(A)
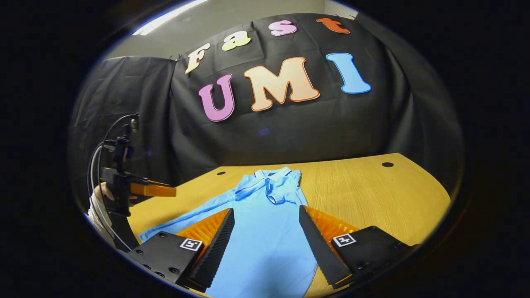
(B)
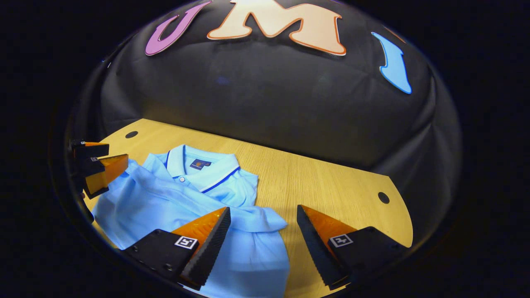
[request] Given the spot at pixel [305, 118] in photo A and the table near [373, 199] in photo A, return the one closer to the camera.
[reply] the table near [373, 199] in photo A
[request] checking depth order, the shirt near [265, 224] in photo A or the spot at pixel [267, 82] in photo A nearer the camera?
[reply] the shirt near [265, 224] in photo A
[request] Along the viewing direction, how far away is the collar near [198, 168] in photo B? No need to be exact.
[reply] 26 centimeters
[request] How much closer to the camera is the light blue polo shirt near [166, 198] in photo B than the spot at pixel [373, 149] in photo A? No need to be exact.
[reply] 35 centimeters
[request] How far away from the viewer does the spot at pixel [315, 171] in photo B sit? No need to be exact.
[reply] 32 centimeters
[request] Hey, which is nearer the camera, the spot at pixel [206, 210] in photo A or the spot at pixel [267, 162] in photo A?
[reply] the spot at pixel [206, 210] in photo A
